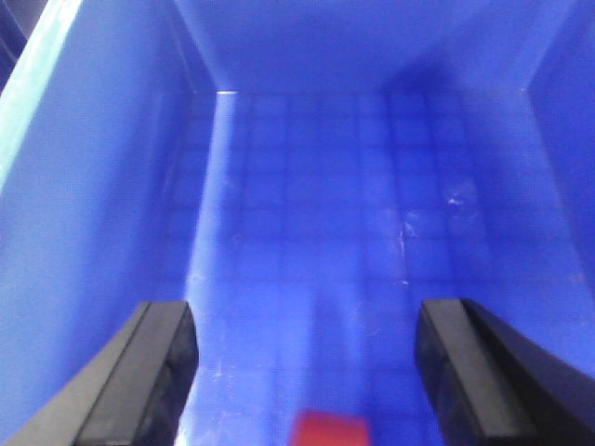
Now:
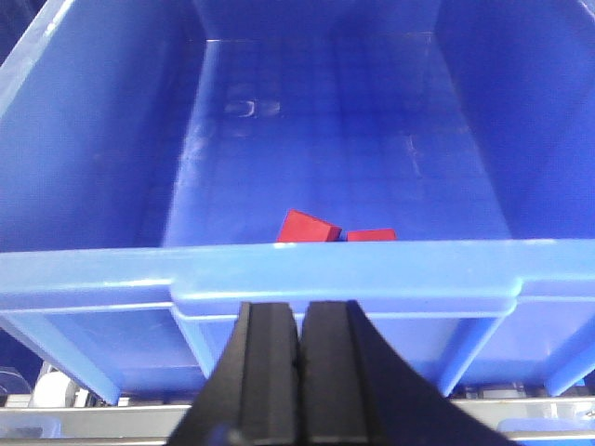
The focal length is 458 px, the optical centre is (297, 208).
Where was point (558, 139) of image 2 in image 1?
out of view
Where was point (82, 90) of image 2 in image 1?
[17, 364]
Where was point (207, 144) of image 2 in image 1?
[222, 288]
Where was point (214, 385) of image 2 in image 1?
on the gripper
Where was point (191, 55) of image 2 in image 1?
[198, 122]
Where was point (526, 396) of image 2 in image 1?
out of view
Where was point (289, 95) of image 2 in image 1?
[332, 198]
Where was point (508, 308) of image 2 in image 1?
out of view
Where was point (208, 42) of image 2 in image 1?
[222, 97]
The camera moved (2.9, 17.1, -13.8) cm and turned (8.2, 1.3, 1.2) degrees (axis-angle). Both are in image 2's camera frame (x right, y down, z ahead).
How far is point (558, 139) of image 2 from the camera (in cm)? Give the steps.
Same point in image 1: out of view, so can't triangulate
Estimated depth ≈ 30.9 cm
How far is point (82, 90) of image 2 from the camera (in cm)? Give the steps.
Same point in image 1: (17, 364)
Lens distortion: small
With the camera's turn undone = (17, 364) rotated by (-8.2, -1.3, -1.2) degrees = (-12, 451)
Shift in y = 451 - 90 = 361 px
Pixels from centre = 451 - 208 = 243 px
Depth = (focal length * move down - pixels from centre * move ahead) / shift = (458 * 17.1 - 243 * (-13.8)) / 361 = (7831.8 - (-3353.4)) / 361 = 11185.2 / 361 = 31.0 cm
